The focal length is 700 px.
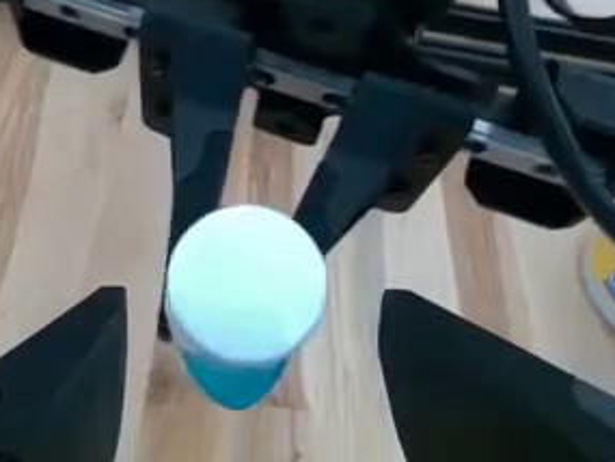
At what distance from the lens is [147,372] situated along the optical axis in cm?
36.0

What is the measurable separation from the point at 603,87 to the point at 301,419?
9.37 inches

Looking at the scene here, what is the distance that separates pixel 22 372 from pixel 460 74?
0.149 meters

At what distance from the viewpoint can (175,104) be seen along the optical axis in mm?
175

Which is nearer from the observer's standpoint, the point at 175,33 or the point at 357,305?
the point at 175,33

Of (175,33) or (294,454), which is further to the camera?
(294,454)

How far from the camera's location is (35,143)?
0.429m

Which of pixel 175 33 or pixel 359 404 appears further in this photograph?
pixel 359 404

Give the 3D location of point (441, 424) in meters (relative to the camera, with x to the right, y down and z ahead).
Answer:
(0.015, 0.023, 0.089)

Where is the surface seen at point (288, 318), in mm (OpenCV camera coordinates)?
(-3, 12, 99)

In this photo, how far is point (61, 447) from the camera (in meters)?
0.069

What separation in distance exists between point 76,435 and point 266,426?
0.296 metres

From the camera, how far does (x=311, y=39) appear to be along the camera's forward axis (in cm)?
18.8

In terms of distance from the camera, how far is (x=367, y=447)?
371mm

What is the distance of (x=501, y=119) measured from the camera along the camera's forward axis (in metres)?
0.200

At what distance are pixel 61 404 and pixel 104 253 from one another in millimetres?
340

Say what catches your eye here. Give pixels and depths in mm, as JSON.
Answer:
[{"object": "white cap", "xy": [244, 286], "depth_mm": 98}]

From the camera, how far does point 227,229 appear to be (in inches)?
3.92
